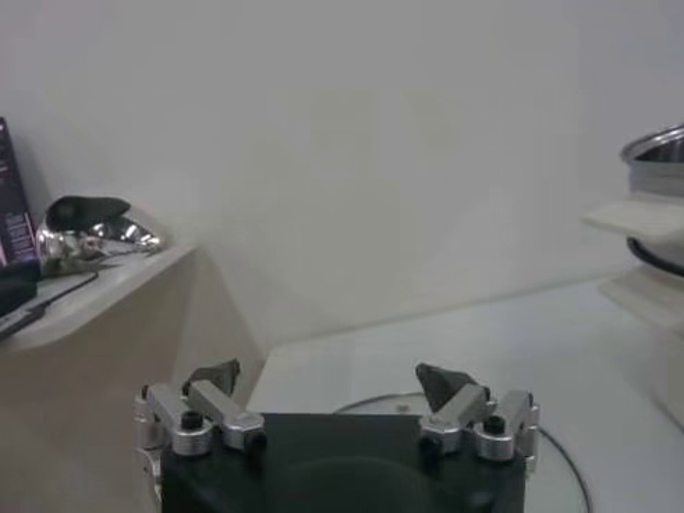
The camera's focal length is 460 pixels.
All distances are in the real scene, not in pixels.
**Question:** distance from the point at (510, 84) to the point at (645, 202)?
**Answer:** about 380 millimeters

**Question:** Depth estimate for the point at (300, 94), please.
**Answer:** about 653 millimeters

**Question:** From where this photo was taken, how far away is the point at (36, 326)?
**Answer:** about 392 millimeters

**Question:** Which one is more distant from the lens: the point at (103, 491) or the point at (510, 84)?
**Answer:** the point at (103, 491)

**Question:** Is the point at (146, 180) nearer than 300 millimeters to the camera or not? Yes or no?
**Answer:** no

**Question:** If I drew a straight line from the point at (36, 326) to the point at (300, 94), how long would it be?
**Answer:** about 448 millimeters

**Question:** Which lies at a shorter distance from the camera: the point at (645, 202) or the point at (503, 28)?
**Answer:** the point at (645, 202)

**Question:** Roughly how far is the point at (503, 28) from the point at (146, 180) in the actual scene?
**Answer:** about 556 millimeters

